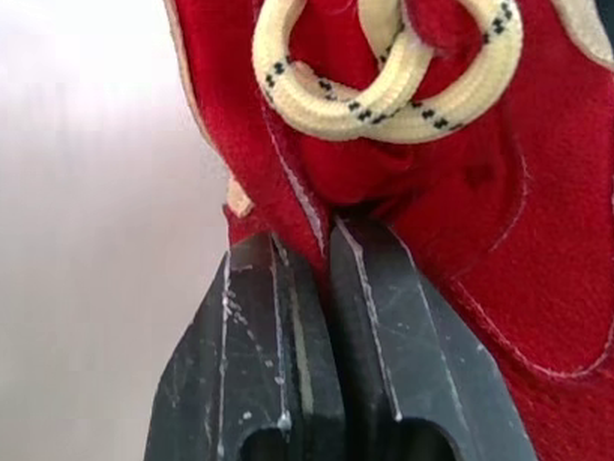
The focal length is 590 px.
[request] Which sits closer to the camera, the spot at pixel (425, 101) or the spot at pixel (69, 170), in this frame? Reply in plain English.
[reply] Of the spot at pixel (425, 101) and the spot at pixel (69, 170), nearest the camera position is the spot at pixel (425, 101).
[request] is the spot at pixel (566, 311) closer than 7 inches to the camera
(yes/no)
[reply] yes
[request] what's the real distance the spot at pixel (311, 302) to the spot at pixel (425, 101)
Reply in plain English.
[reply] The Euclidean distance from the spot at pixel (311, 302) to the spot at pixel (425, 101) measures 1.1 inches.
[request] Can you tell me which is farther away, the spot at pixel (503, 0) or the spot at pixel (386, 186)? Reply in plain English.
[reply] Looking at the spot at pixel (503, 0) and the spot at pixel (386, 186), the one further back is the spot at pixel (386, 186).
[request] Report the depth value at the spot at pixel (290, 248). Reply in plain English.
[reply] The distance from the camera to the spot at pixel (290, 248) is 3.4 inches.
